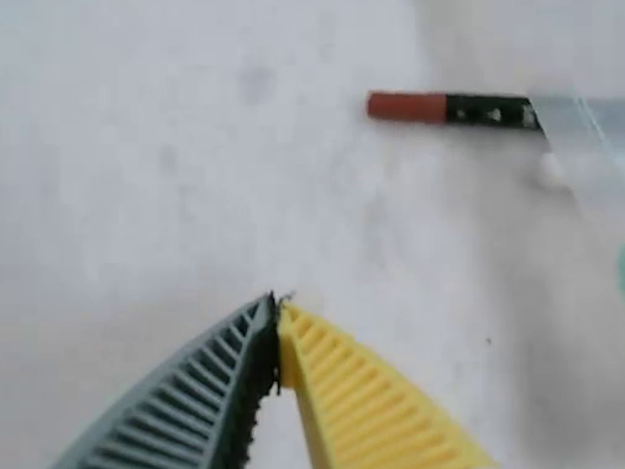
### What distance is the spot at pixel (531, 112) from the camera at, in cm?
19.0

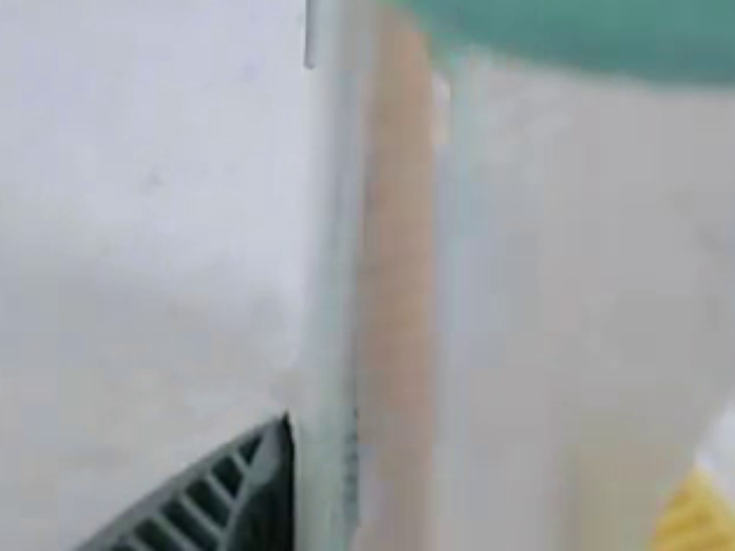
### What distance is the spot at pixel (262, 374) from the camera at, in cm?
27.6

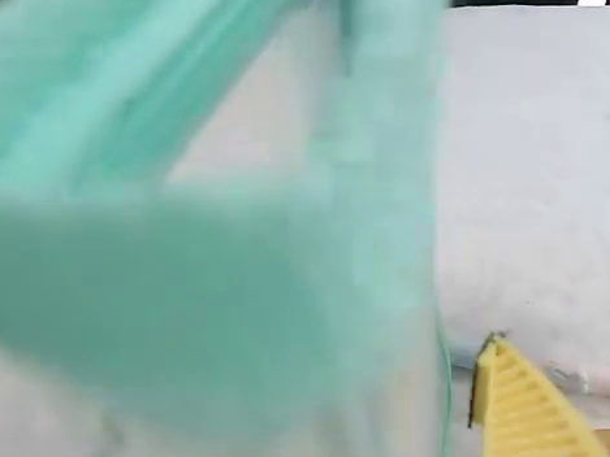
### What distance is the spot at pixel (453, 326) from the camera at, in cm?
27.4

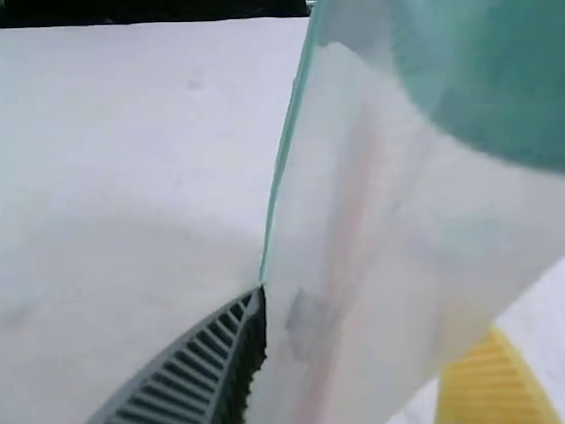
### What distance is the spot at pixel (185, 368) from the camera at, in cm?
9.8

